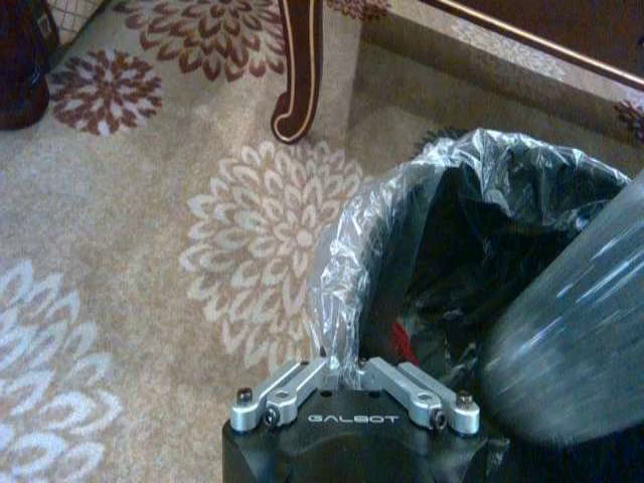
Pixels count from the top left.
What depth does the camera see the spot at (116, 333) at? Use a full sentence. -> Measured from the camera, the spot at (116, 333) is 48.1 cm away.
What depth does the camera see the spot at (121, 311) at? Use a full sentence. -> Measured from the camera, the spot at (121, 311) is 49.7 cm away.
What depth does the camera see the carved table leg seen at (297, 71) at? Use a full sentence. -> Measured from the camera, the carved table leg seen at (297, 71) is 62.7 cm away.
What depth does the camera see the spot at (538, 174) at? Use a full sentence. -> Measured from the camera, the spot at (538, 174) is 19.8 cm away.
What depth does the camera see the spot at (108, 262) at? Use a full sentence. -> Measured from the camera, the spot at (108, 262) is 52.7 cm away.
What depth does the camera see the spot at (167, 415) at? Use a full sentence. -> Measured from the camera, the spot at (167, 415) is 44.9 cm away.
